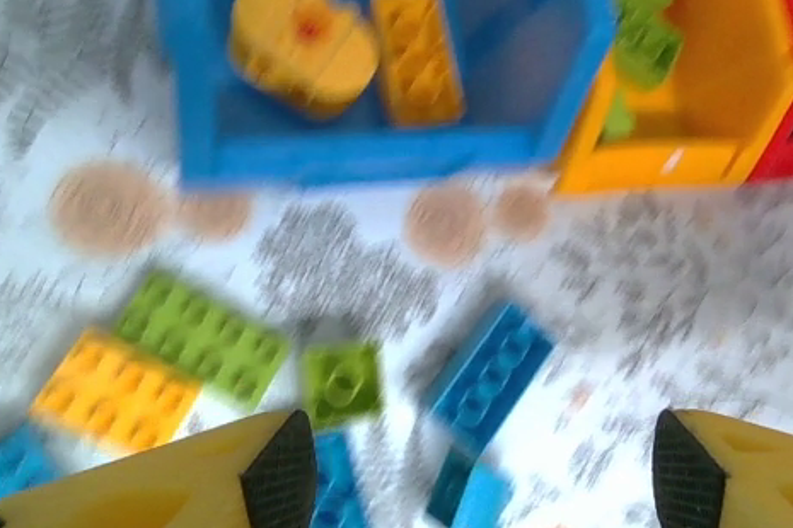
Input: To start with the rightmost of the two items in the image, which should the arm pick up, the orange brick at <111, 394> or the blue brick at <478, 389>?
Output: the blue brick
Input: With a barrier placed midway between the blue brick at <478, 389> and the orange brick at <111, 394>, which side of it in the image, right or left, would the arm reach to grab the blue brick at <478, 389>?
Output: right
